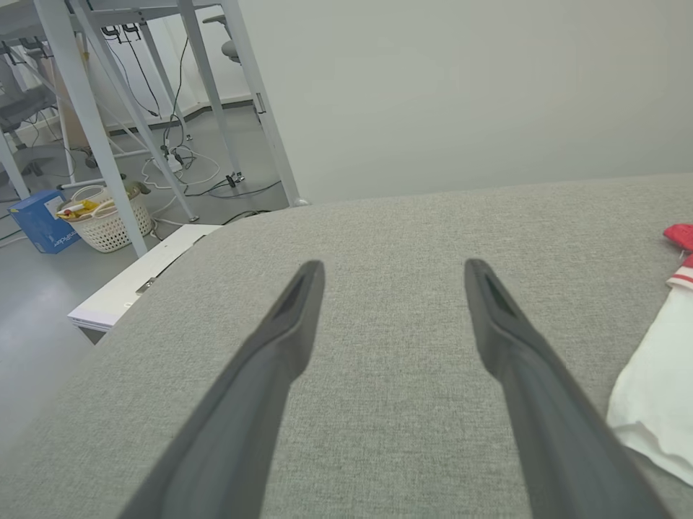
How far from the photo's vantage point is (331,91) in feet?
1.932

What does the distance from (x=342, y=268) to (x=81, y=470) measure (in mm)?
218

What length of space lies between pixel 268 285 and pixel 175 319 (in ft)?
0.279

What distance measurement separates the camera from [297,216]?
1.438 feet

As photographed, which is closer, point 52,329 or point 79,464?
point 79,464

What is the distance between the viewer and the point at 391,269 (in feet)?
0.968

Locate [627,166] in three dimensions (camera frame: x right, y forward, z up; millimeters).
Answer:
(474, 539, 158)

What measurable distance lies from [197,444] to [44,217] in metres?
1.662

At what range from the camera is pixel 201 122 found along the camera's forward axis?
2.873m

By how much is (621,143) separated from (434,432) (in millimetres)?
596

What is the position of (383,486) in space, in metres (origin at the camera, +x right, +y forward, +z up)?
(0.018, 0.172, -0.111)

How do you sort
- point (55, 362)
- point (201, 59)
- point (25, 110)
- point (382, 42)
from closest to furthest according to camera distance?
1. point (382, 42)
2. point (55, 362)
3. point (201, 59)
4. point (25, 110)

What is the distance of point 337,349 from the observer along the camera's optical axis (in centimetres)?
24.2

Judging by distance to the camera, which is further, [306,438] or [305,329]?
[306,438]

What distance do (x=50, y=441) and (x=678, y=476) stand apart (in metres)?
0.367

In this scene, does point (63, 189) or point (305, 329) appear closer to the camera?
point (305, 329)

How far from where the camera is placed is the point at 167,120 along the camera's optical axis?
2.611m

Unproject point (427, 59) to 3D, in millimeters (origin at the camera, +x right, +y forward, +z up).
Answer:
(125, 521, 310)

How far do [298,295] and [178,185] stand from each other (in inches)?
54.65

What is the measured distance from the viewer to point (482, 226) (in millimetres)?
318

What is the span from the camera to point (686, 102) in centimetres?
46.2

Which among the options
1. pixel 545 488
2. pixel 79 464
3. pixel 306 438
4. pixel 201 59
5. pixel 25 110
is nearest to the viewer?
pixel 545 488

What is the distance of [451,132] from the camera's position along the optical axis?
1.910ft
